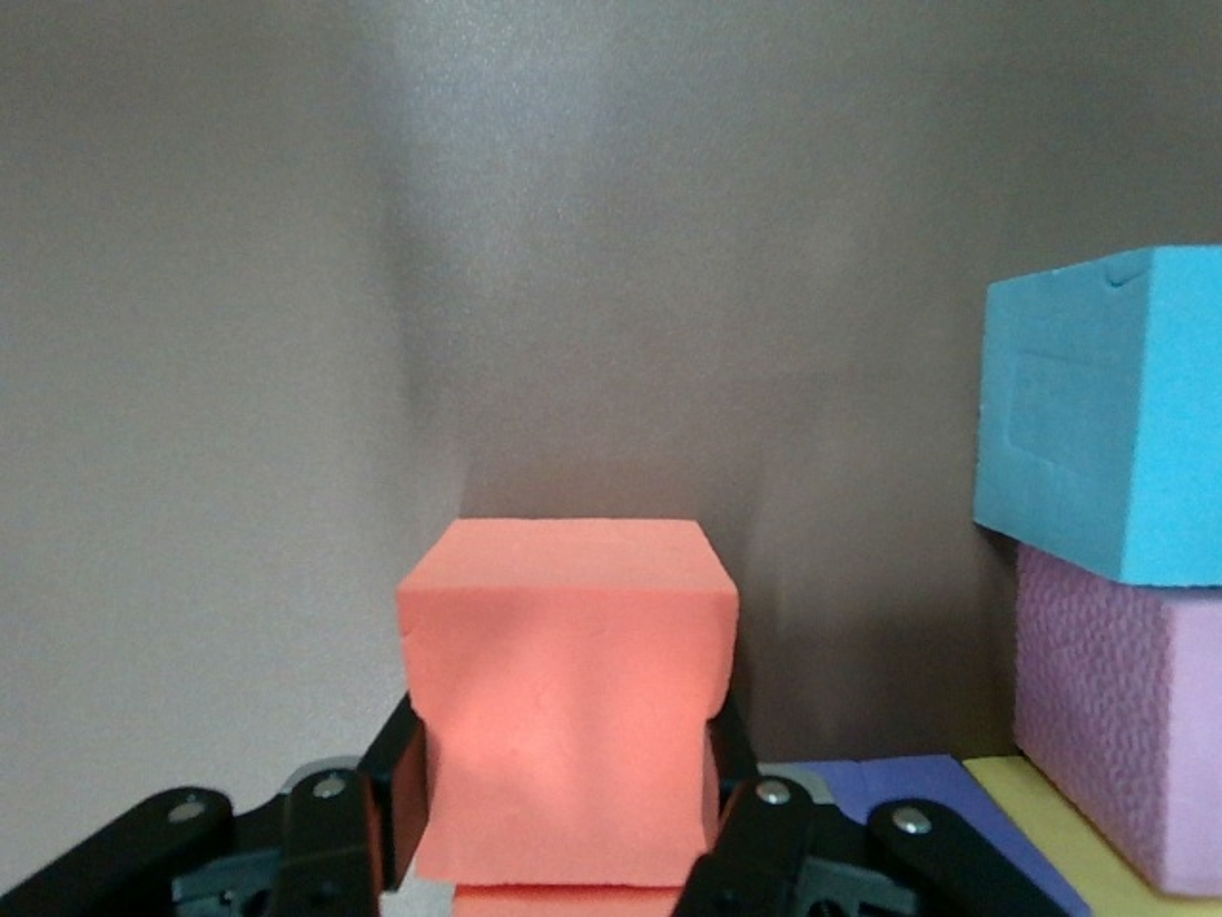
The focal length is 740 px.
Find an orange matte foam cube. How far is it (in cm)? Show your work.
Pixel: (569, 640)
Endpoints: (415, 703), (722, 703)
Size in the image = 722 - 415 = 307 px
True size: about 5.6 cm
Depth = focal length * true size / size in the image = 740 * 5.6 / 307 = 13.5 cm
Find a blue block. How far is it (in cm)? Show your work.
Pixel: (1100, 390)
Endpoints: (1098, 260), (1098, 574)
Size in the image = 574 - 260 = 314 px
True size: about 6.1 cm
Depth = focal length * true size / size in the image = 740 * 6.1 / 314 = 14.4 cm
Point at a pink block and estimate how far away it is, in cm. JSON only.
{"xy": [1117, 717], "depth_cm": 15.5}
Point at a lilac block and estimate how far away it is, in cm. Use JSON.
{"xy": [863, 784], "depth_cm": 19.2}
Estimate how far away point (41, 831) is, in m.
0.20
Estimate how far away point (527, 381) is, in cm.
18.7
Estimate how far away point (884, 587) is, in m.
0.20
